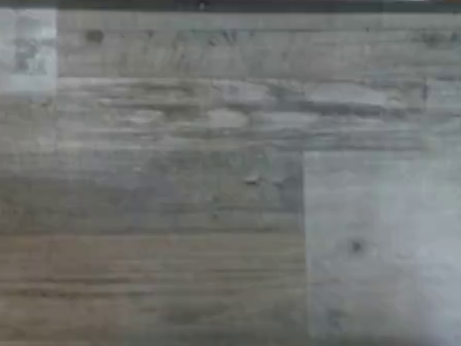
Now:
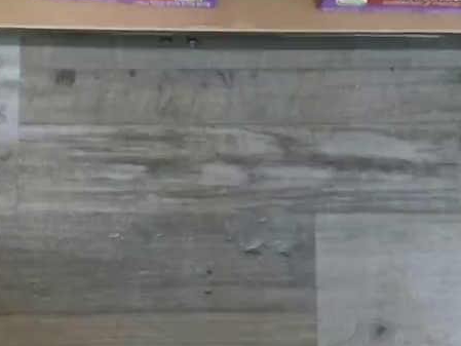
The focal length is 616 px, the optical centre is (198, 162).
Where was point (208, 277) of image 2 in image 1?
[215, 204]
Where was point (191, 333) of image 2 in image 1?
[200, 248]
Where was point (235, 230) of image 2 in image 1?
[237, 164]
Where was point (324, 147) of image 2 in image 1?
[311, 96]
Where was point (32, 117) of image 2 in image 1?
[67, 70]
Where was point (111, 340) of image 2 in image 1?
[134, 254]
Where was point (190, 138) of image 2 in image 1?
[199, 88]
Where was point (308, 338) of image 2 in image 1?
[297, 253]
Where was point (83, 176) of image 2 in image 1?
[110, 119]
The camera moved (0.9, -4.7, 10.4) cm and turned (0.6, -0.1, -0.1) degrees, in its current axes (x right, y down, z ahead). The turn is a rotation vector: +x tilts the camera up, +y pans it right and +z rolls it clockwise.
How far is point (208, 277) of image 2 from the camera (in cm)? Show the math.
In image 1: (215, 204)
Lens distortion: small
Corrected for the turn = (215, 204) rotated by (-0.6, 0.1, 0.1) degrees = (216, 211)
Shift in y = 211 - 277 = -66 px
Pixels from centre = 211 - 162 = 49 px
Depth = (focal length * move down - pixels from centre * move ahead) / shift = (616 * (-4.7) - 49 * 10.4) / (-66) = (-2895.2 - 509.6) / (-66) = -3404.8 / (-66) = 51.6 cm
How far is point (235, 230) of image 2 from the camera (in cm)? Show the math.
In image 1: (237, 164)
Lens distortion: small
Corrected for the turn = (237, 164) rotated by (-0.6, 0.1, 0.1) degrees = (238, 171)
Shift in y = 171 - 230 = -59 px
Pixels from centre = 171 - 162 = 9 px
Depth = (focal length * move down - pixels from centre * move ahead) / shift = (616 * (-4.7) - 9 * 10.4) / (-59) = (-2895.2 - 93.6) / (-59) = -2988.8 / (-59) = 50.7 cm
